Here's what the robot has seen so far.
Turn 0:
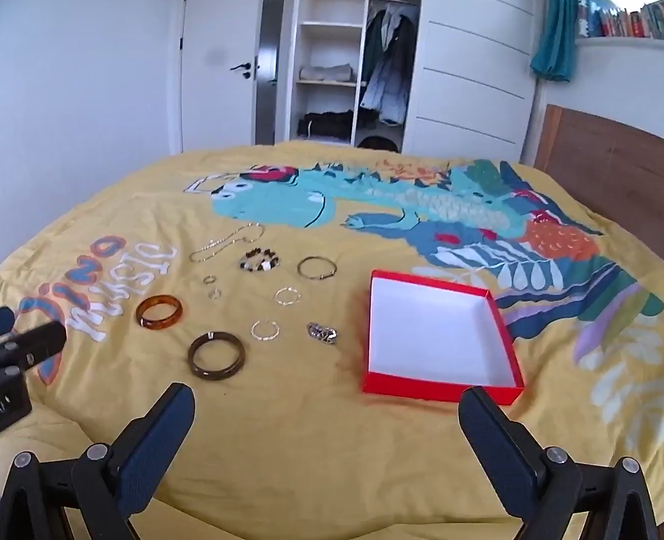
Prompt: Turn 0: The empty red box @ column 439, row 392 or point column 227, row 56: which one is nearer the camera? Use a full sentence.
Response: Comparing the empty red box @ column 439, row 392 and point column 227, row 56, the smaller distance from the camera belongs to the empty red box @ column 439, row 392.

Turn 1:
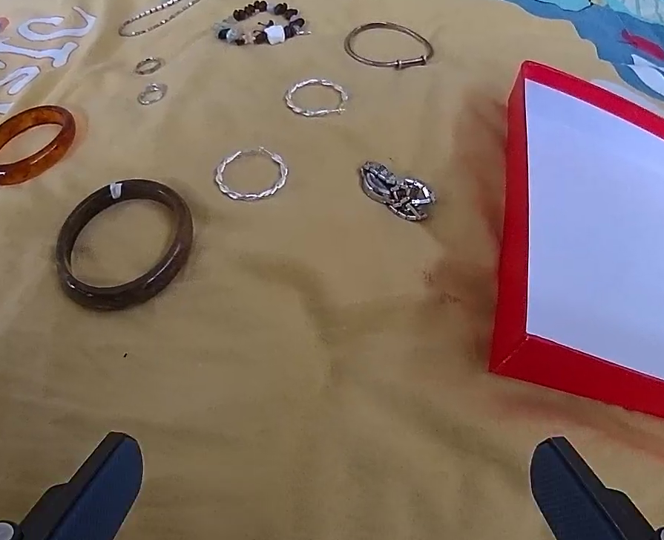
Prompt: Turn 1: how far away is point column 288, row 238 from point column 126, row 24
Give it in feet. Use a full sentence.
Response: The distance of point column 126, row 24 from point column 288, row 238 is about 1.0 feet.

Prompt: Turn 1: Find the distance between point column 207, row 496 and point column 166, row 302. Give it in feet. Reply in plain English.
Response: Straight-line distance, point column 207, row 496 to point column 166, row 302: 0.3 feet.

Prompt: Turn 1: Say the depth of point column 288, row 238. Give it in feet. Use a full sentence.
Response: Seen from the camera, point column 288, row 238 lies at a depth of 0.7 feet.

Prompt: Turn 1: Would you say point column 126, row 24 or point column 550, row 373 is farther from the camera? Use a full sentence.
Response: From the camera's viewpoint, the farther of point column 126, row 24 and point column 550, row 373 is point column 126, row 24.

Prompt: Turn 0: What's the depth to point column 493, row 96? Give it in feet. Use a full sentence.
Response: The depth of point column 493, row 96 is 4.6 feet.

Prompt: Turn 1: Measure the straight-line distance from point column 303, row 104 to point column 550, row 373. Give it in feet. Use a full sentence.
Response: From point column 303, row 104 to point column 550, row 373 it is 0.7 feet.

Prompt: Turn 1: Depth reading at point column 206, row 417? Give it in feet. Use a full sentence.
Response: Point column 206, row 417 is at a depth of 0.6 feet.

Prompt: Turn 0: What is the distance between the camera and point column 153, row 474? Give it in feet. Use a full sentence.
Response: The camera's distance to point column 153, row 474 comes out to 0.2 feet.

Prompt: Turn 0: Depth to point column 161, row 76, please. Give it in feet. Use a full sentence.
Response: Measured from the camera, point column 161, row 76 is 6.1 feet away.

